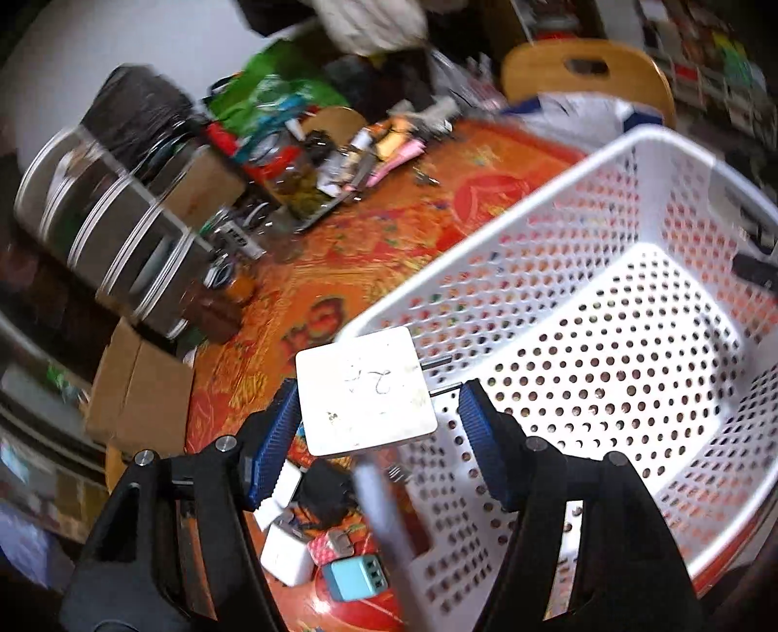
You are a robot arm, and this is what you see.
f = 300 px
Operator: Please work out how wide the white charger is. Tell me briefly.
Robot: The white charger has a width of 5.3 cm.
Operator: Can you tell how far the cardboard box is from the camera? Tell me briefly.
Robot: The depth of the cardboard box is 43.2 cm.
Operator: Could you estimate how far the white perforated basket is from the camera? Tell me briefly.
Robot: The white perforated basket lies at roughly 18.8 cm from the camera.
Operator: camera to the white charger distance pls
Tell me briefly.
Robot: The white charger sits 11.9 cm from the camera.
